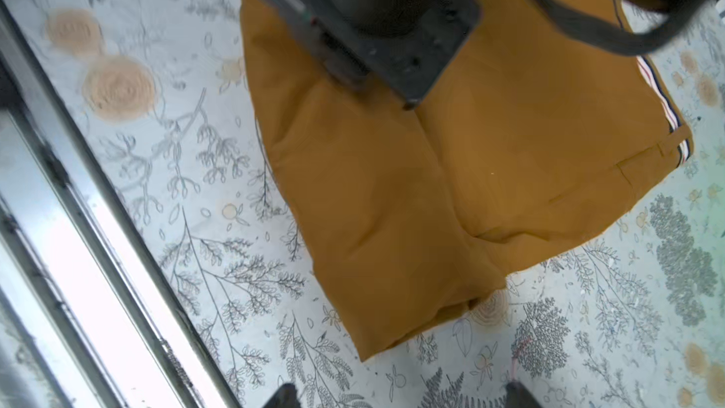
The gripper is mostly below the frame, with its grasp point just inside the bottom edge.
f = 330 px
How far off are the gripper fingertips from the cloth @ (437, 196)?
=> Looks like 5.3 inches.
